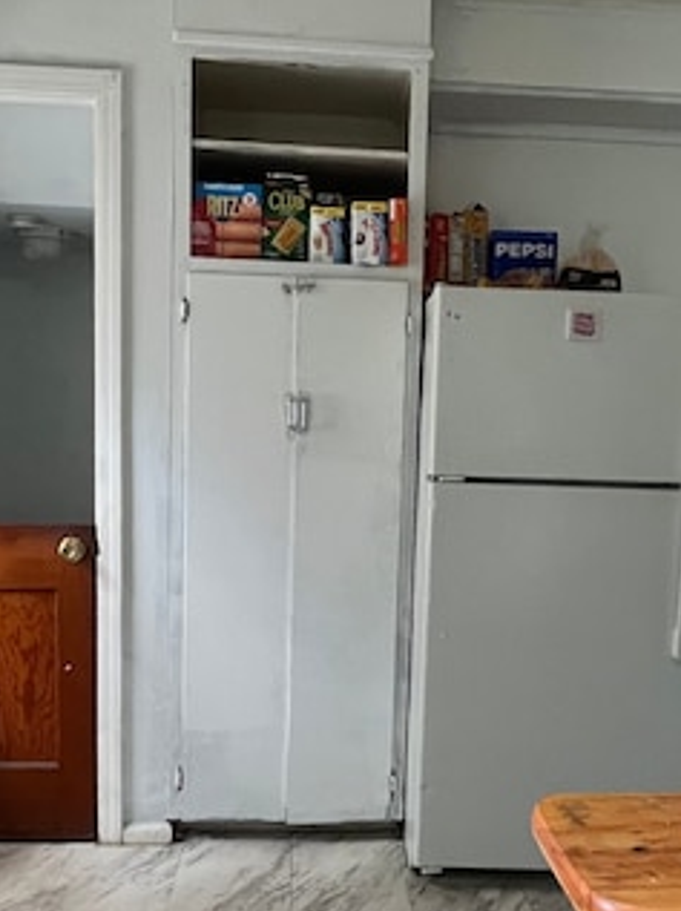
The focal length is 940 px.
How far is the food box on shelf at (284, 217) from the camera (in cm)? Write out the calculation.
Endpoints: (289, 173), (287, 262)
True size ≈ 24.3 cm
Size in pixels = √((289 - 287)² + (262 - 173)²) = 89 px
Depth = focal length × true size / size in pixels = 940 × 24.3 / 89 = 256.7 cm
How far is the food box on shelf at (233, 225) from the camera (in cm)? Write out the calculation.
Endpoints: (229, 182), (229, 258)
True size ≈ 20.5 cm
Size in pixels = 258 - 182 = 76 px
Depth = focal length × true size / size in pixels = 940 × 20.5 / 76 = 253.6 cm
